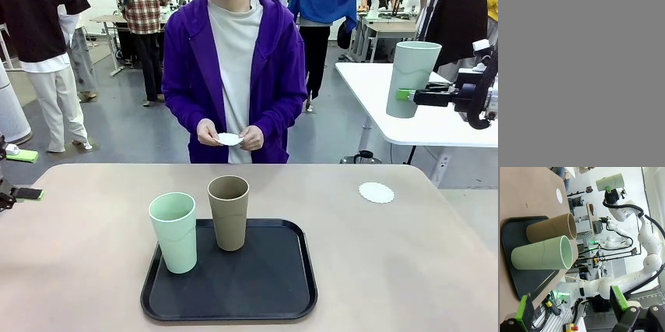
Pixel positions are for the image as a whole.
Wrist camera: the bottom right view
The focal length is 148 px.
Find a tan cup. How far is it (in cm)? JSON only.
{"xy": [552, 232], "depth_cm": 44.4}
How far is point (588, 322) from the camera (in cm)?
332.3
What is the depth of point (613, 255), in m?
2.616
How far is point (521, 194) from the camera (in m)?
0.487
